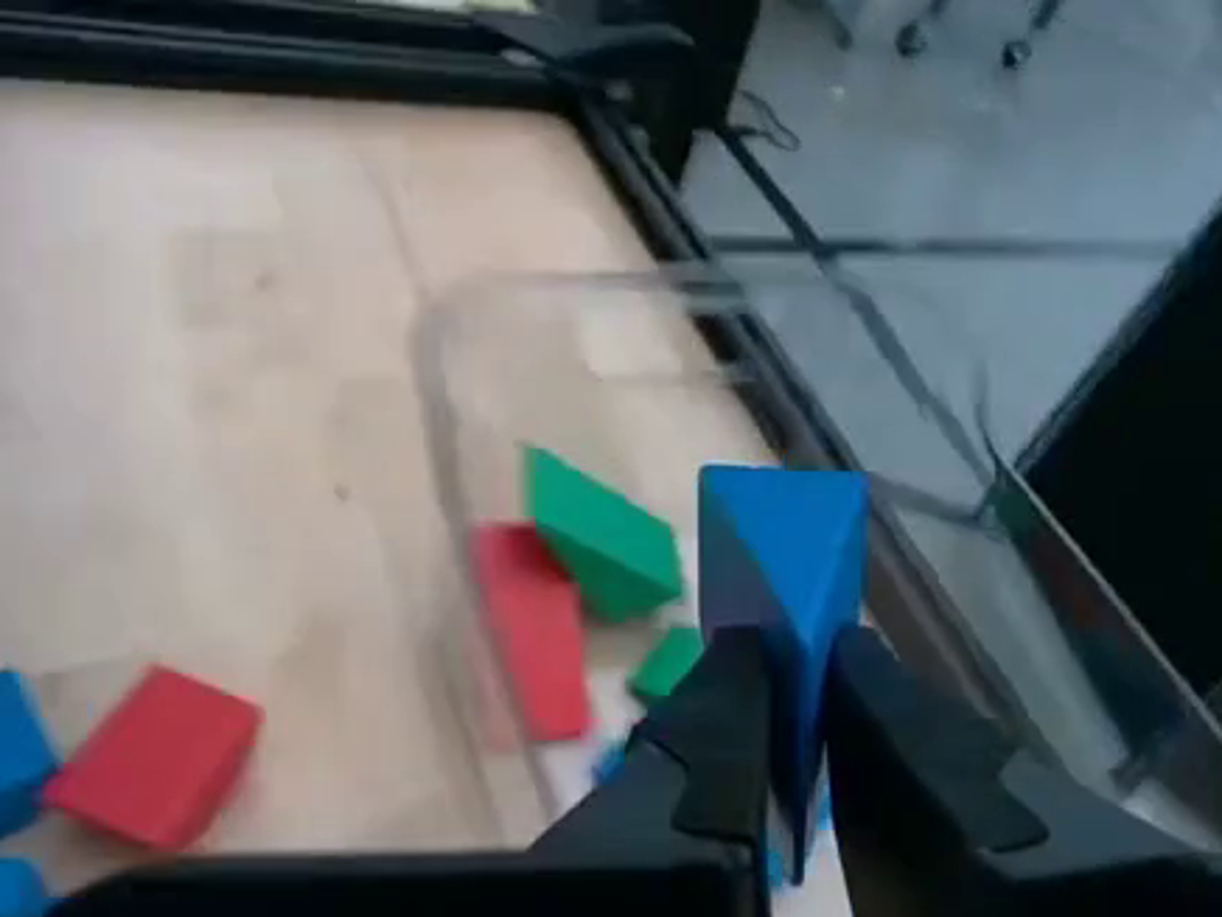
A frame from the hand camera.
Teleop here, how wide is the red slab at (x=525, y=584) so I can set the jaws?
2.4 cm.
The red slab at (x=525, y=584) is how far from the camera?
27.5 cm.
